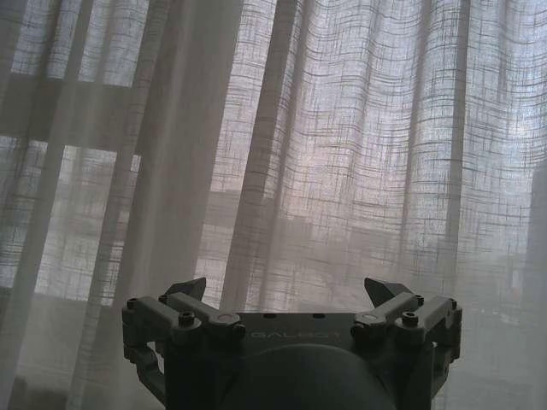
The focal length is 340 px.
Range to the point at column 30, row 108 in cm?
46.8
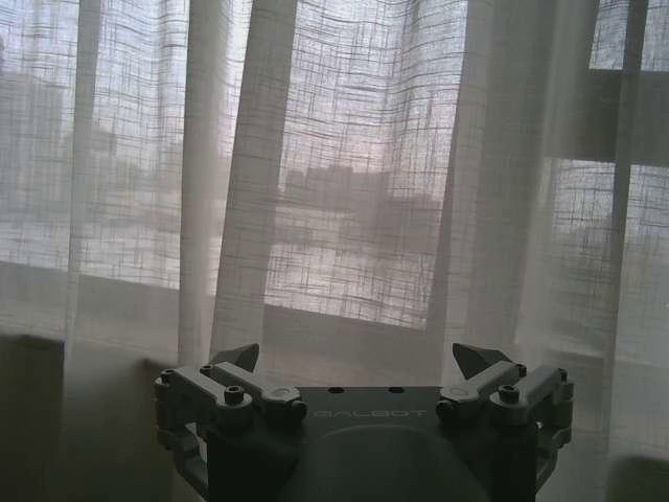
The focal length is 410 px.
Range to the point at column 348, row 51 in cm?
50.9
